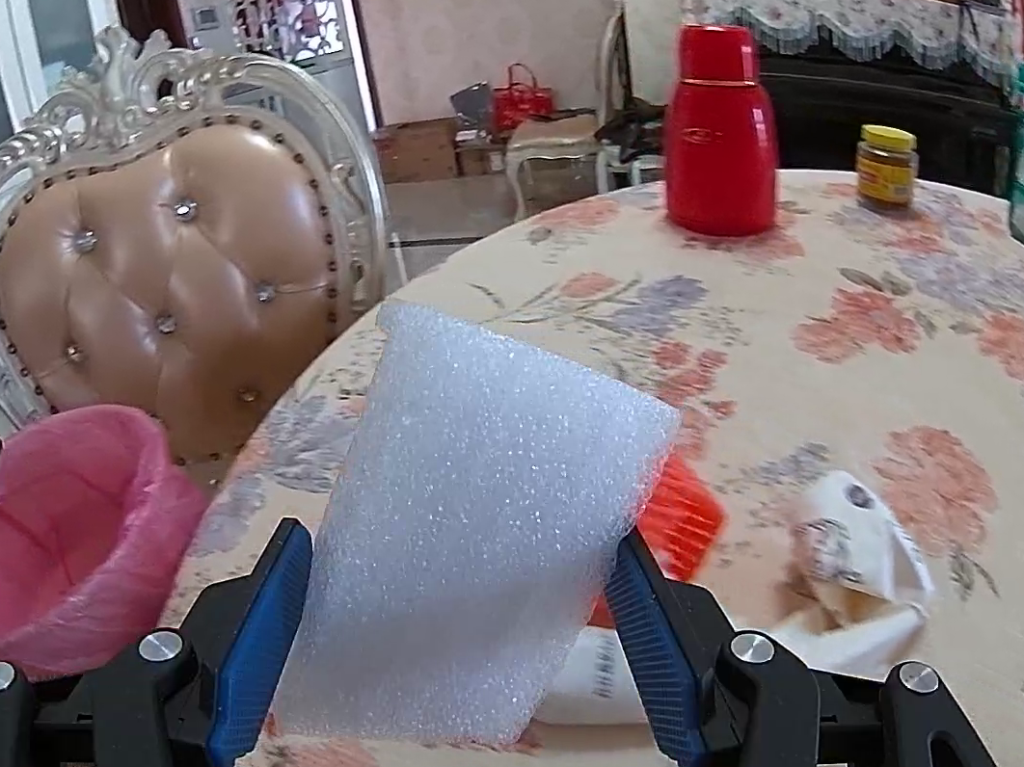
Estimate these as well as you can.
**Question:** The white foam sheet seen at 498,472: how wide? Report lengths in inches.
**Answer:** 2.1 in

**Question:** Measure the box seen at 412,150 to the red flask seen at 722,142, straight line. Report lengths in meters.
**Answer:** 3.677 m

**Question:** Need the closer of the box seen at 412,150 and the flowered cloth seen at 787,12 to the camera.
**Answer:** The flowered cloth

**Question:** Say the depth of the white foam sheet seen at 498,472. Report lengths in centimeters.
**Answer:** 10.0 cm

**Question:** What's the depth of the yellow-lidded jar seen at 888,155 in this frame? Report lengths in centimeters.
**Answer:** 57.7 cm

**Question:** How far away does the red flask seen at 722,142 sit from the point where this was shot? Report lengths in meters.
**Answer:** 0.550 m

